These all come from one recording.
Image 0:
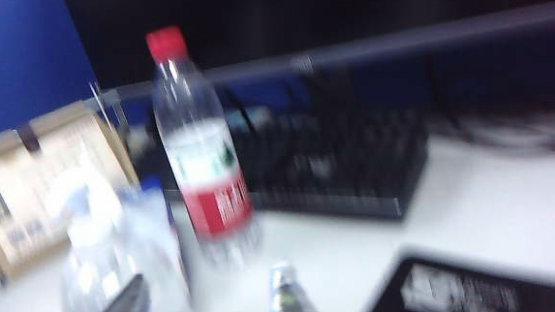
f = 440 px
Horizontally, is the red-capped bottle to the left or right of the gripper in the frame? Left
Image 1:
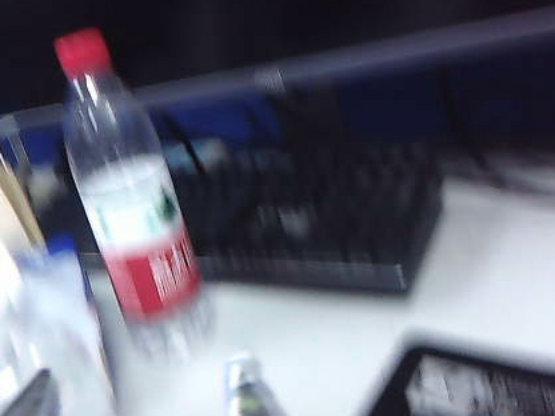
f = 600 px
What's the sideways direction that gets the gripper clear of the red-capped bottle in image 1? Right
